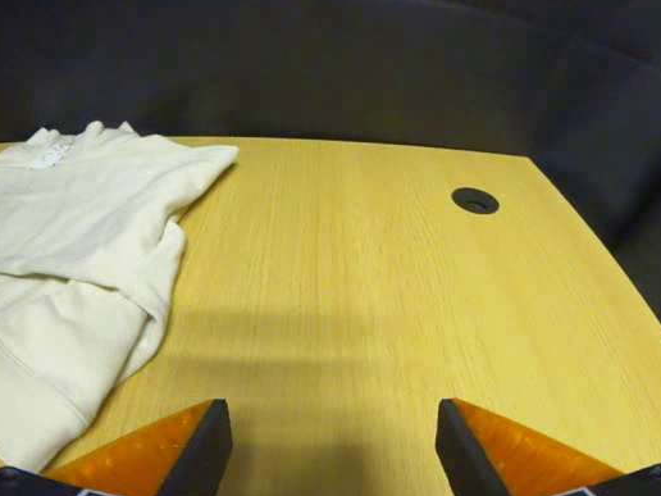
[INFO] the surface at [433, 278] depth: 33 centimetres
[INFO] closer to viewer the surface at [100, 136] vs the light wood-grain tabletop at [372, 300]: The light wood-grain tabletop at [372, 300]
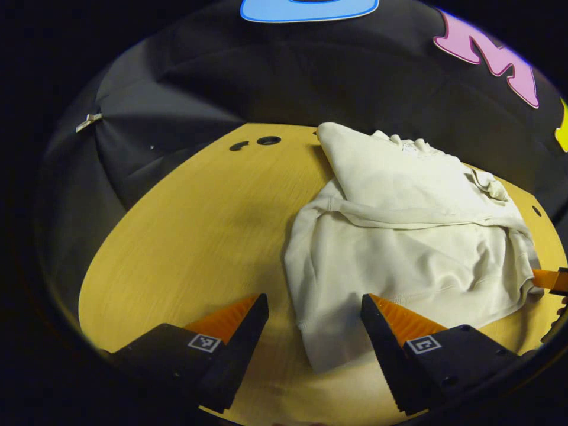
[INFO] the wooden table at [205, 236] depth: 21 centimetres
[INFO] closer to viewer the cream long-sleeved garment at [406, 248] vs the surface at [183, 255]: The cream long-sleeved garment at [406, 248]
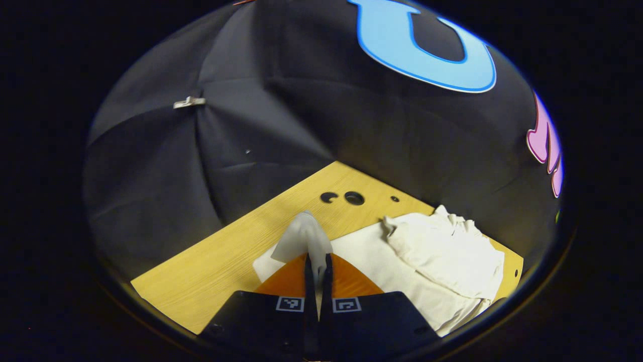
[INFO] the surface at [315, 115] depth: 39 centimetres
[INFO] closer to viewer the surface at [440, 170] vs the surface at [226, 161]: The surface at [440, 170]
